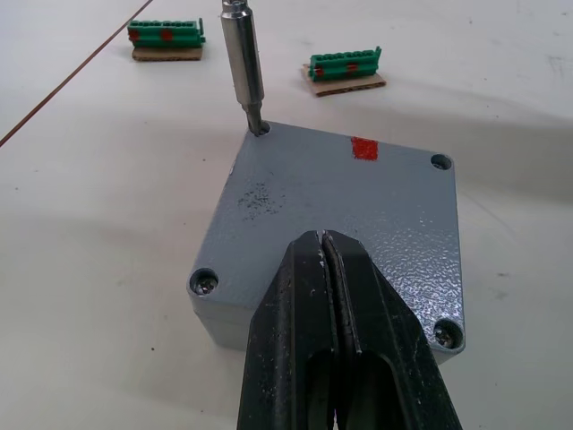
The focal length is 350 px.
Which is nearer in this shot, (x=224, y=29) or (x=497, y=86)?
(x=224, y=29)

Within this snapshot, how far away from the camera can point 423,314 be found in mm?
98

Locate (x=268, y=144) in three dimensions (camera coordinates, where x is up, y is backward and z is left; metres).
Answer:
(0.026, -0.128, 0.007)

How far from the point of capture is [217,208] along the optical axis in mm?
112

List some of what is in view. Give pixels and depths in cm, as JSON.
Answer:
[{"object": "lid", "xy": [349, 206], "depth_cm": 11.6}]

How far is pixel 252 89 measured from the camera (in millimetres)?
115

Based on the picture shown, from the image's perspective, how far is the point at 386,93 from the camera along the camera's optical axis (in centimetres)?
23.9

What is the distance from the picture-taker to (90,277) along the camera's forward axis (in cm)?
15.4

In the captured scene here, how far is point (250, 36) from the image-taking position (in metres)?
0.102

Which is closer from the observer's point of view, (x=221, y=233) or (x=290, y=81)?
(x=221, y=233)

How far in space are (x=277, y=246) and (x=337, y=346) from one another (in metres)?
0.049

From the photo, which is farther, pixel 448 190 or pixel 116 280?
pixel 116 280

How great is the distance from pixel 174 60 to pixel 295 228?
186mm

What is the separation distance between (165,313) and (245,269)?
65mm

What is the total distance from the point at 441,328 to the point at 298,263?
0.051 m

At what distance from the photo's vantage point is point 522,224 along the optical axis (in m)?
0.187

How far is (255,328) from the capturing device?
65 mm

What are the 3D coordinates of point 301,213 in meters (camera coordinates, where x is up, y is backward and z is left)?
(0.001, -0.113, -0.004)
